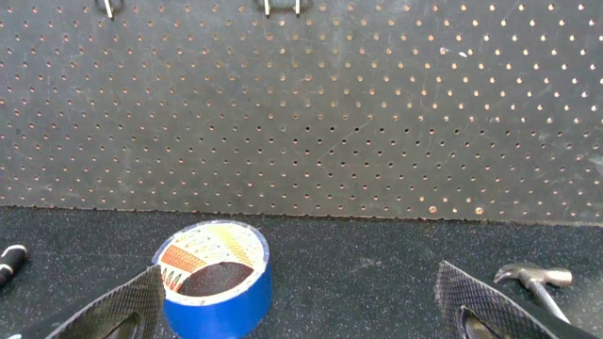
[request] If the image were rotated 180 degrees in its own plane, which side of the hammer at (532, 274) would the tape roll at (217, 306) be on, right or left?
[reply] right
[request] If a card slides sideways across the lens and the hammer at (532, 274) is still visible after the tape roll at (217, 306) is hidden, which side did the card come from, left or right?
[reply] left
